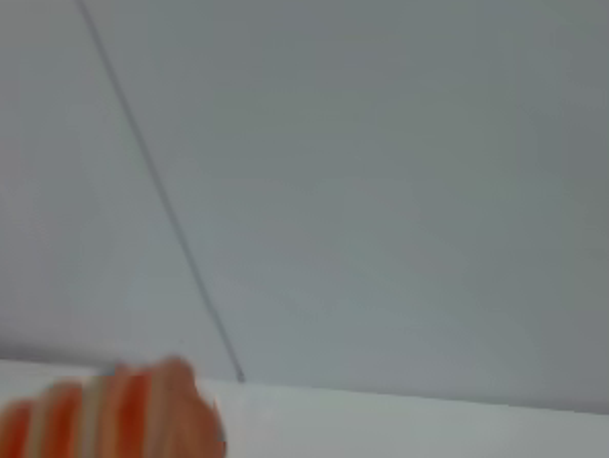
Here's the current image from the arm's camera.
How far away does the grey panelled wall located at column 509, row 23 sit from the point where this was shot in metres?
0.47 meters
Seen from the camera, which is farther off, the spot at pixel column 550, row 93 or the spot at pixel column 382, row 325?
the spot at pixel column 382, row 325
